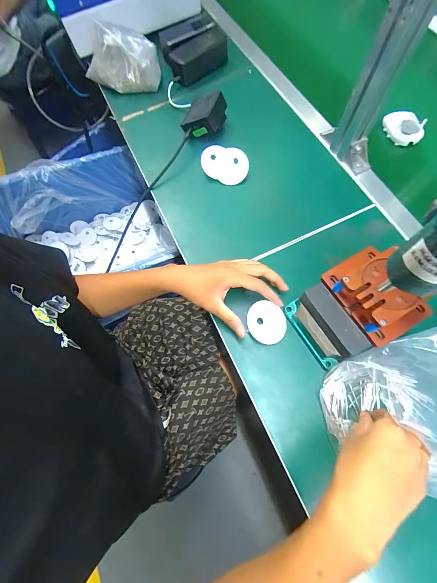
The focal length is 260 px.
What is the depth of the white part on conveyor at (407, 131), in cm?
50.3
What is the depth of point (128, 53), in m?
0.534
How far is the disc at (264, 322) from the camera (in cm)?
38.5
